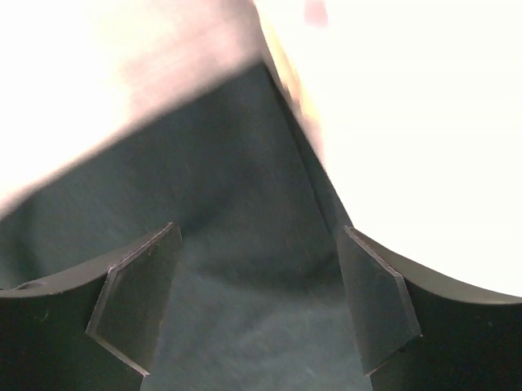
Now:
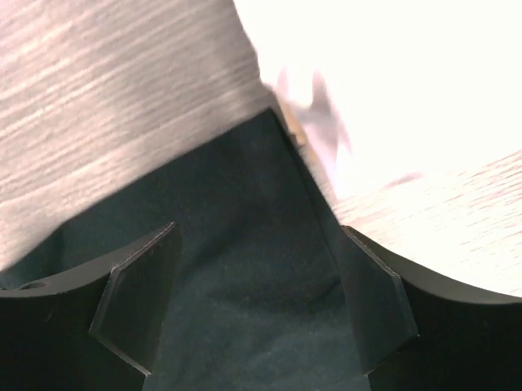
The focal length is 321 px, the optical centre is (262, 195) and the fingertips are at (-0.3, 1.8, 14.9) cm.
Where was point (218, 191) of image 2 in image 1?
[203, 156]
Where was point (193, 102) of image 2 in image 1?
[180, 47]
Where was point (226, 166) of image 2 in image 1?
[212, 127]
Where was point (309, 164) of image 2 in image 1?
[304, 125]
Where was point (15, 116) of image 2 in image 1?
out of view
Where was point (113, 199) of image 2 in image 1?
[89, 165]
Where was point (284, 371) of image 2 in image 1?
[275, 351]
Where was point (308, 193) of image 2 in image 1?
[302, 157]
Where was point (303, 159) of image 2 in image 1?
[297, 119]
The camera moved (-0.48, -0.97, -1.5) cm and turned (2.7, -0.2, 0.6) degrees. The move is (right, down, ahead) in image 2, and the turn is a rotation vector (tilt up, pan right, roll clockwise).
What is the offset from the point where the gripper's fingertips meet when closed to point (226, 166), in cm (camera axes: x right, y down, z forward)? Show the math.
Same point in image 1: (212, 127)
Lens distortion: small
Corrected for the turn = (212, 127) rotated by (-2.7, 0.2, -0.6) degrees = (213, 143)
Disparity in y = 143 - 166 = -23 px
Pixels from centre = 143 - 195 = -52 px
Depth = (focal length · move down - pixels from centre · move ahead) / disparity = (321 · (-0.97) - (-52) · (-1.5)) / (-23) = (-311.37 - 78) / (-23) = -389.37 / (-23) = 16.9 cm
Right of the camera = (x - centre x) · depth / focal length = (226 - 262) · 16.9 / 321 = -1.9 cm
Down from the camera = (y - centre y) · depth / focal length = (166 - 195) · 16.9 / 321 = -1.5 cm
Offset = (right, down, depth) - fingertips = (-1.9, -1.5, 16.9) - (-0.3, 1.8, 14.9) = (-1.6, -3.3, 2.0) cm
Is that point where the fingertips would close? no
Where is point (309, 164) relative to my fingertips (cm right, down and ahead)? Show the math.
Same point in image 1: (304, 125)
Lens distortion: small
Corrected for the turn = (304, 125) rotated by (-2.7, 0.2, -0.6) degrees = (304, 140)
Disparity in y = 140 - 164 = -24 px
Pixels from centre = 140 - 195 = -55 px
Depth = (focal length · move down - pixels from centre · move ahead) / disparity = (321 · (-0.97) - (-55) · (-1.5)) / (-24) = (-311.37 - 82.5) / (-24) = -393.87 / (-24) = 16.4 cm
Right of the camera = (x - centre x) · depth / focal length = (309 - 262) · 16.4 / 321 = 2.4 cm
Down from the camera = (y - centre y) · depth / focal length = (164 - 195) · 16.4 / 321 = -1.6 cm
Offset = (right, down, depth) - fingertips = (2.4, -1.6, 16.4) - (-0.3, 1.8, 14.9) = (2.7, -3.4, 1.5) cm
Is that point where the fingertips would close? no
